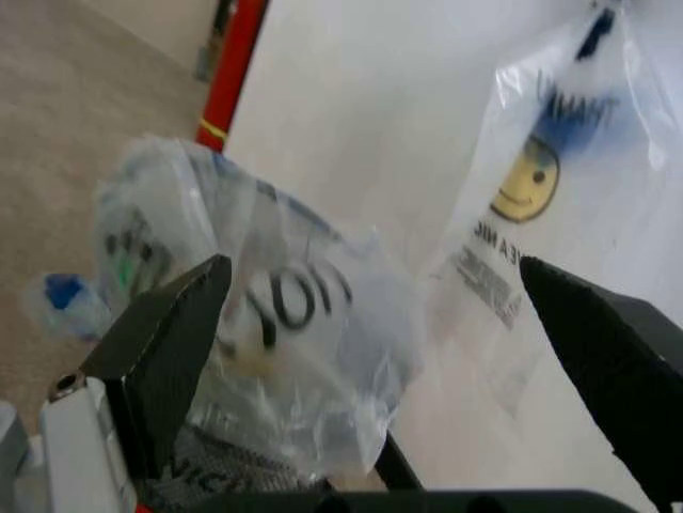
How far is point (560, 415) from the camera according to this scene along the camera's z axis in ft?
1.358

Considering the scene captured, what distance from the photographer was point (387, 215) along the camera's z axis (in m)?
0.612

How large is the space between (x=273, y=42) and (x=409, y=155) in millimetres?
518

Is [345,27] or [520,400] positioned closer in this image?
[520,400]

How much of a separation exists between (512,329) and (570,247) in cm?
9.7

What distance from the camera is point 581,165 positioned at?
0.395 meters

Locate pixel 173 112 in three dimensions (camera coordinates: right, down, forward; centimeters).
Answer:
(-59.2, -39.5, 124.4)

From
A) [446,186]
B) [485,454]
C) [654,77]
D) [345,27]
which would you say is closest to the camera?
[654,77]

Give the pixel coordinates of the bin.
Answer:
(256, 342)

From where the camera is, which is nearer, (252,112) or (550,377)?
(550,377)

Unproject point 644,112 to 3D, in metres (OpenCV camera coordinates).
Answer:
(0.334, -0.120, 0.374)

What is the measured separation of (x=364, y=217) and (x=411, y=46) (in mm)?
239

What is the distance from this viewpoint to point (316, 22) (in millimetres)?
794

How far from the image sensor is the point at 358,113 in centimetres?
68.1

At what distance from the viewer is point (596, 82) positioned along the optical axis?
407mm

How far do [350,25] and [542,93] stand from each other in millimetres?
419

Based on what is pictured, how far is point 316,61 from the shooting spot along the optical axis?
783 millimetres

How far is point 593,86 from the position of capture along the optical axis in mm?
408
